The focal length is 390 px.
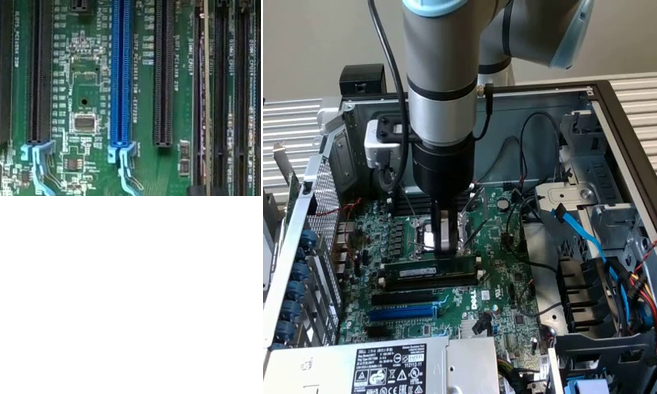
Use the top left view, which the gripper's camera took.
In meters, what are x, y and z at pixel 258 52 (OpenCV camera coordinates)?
(0.063, -0.022, 0.185)

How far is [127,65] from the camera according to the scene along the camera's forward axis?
0.190 m

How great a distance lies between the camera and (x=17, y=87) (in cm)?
20.4

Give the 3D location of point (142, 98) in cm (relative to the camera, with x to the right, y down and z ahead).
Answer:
(0.6, 0.0, 19.6)

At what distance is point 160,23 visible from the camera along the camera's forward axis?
0.619ft

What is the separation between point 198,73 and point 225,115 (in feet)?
0.082

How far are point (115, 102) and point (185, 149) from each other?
0.042 metres

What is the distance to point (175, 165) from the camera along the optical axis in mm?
197

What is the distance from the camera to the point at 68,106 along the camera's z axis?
20.2 centimetres

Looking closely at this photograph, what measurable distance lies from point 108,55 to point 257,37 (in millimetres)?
75

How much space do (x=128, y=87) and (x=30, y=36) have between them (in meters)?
0.055

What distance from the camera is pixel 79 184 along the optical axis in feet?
0.670

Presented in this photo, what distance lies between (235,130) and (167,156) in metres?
0.036

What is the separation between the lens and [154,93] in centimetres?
19.3

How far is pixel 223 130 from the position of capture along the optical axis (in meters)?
0.191

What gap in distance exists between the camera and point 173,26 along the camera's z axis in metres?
0.188

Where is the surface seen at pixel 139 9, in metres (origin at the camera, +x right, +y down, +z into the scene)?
(0.005, -0.045, 0.193)
